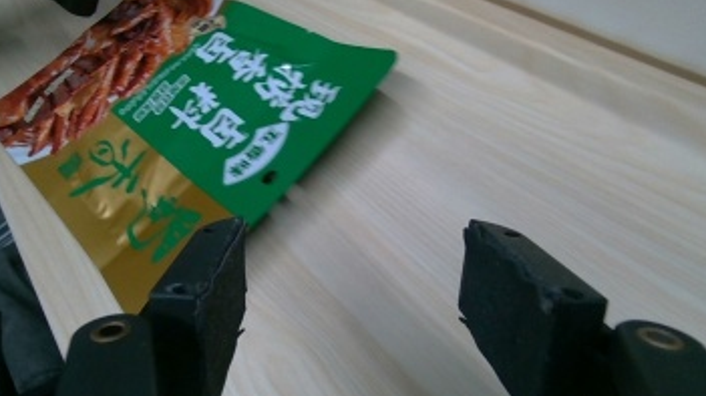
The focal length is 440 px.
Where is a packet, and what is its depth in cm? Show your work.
Location: (165, 129)
Edge pixels: (58, 214), (298, 27)
Apparent span = sqrt((298 - 58)**2 + (214 - 27)**2) = 304 px
Physical span ~ 16.3 cm
Distance from the camera = focal length * physical span / apparent span = 440 * 16.3 / 304 = 23.6 cm
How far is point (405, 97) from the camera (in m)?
0.21
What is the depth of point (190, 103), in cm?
23.3
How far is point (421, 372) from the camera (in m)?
0.15
